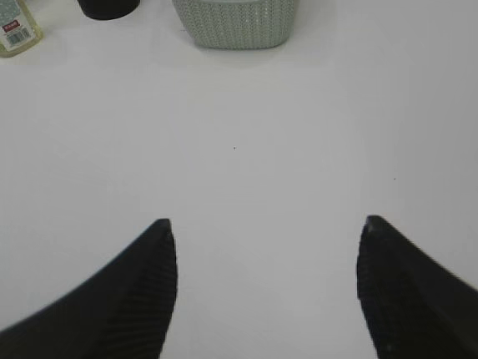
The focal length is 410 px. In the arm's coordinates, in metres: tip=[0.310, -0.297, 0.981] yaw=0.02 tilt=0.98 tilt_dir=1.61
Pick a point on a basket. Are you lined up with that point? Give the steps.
Basket: pixel (234, 3)
Where the gripper would land, going straight down: (267, 329)
Error right in the image ≈ -0.028 m
Error up in the image ≈ 0.306 m
Image right, in the arm's axes = (cos(yaw), sin(yaw)) = (cos(0.02), sin(0.02)) = (1.000, 0.020)
Image up, in the arm's axes = (-sin(yaw), cos(yaw)) = (-0.020, 1.000)
Move = error right × image right + error up × image up = -0.028 × (1.000, 0.020) + 0.306 × (-0.020, 1.000) = (-0.034, 0.305) m
Target = tip + move = (0.310, -0.297) + (-0.034, 0.305) = (0.276, 0.008) m
Length of the move = √((-0.034)² + 0.305²) = 0.307 m
Lined up (within 0.02 m)? 0.307 ≥ 0.02, so no
